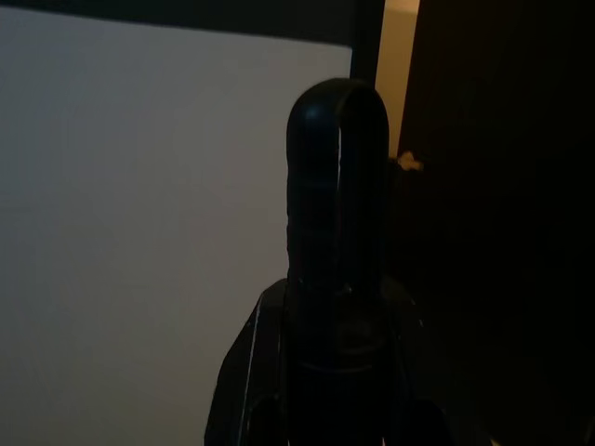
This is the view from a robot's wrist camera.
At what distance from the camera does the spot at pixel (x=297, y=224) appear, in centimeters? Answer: The depth of the spot at pixel (x=297, y=224) is 7.1 centimeters.
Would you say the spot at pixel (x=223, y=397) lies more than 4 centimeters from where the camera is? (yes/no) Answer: yes
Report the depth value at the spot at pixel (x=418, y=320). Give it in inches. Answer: In this image, the depth of the spot at pixel (x=418, y=320) is roughly 3.0 inches.
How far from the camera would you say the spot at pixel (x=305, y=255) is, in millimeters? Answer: The range from the camera to the spot at pixel (x=305, y=255) is 71 millimeters.
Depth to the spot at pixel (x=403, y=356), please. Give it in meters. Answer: Looking through the camera, the spot at pixel (x=403, y=356) is about 0.070 meters away.
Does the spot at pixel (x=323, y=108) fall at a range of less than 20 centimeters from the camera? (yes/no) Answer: yes
